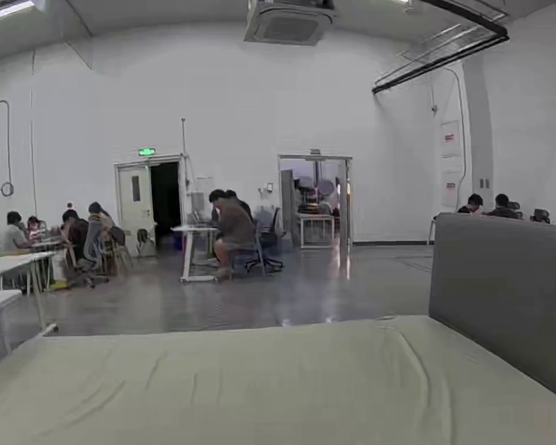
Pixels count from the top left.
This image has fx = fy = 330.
- Estimate depth: pixel (472,107).
- 681 centimeters
- What's the depth to pixel (401,56)?
- 746 centimeters
- Please tell me the depth of pixel (168,415) as seen from the camera.
- 74 centimeters
- How far back from the lens is pixel (427,81)?
- 790 centimeters
- How far is pixel (401,56) to pixel (501,362)?
- 826 centimeters
- What's the z-distance of pixel (51,425) from the camera?
- 62 centimeters
- How far does pixel (501,362) lie from the point of view of this shot?
- 99 centimeters
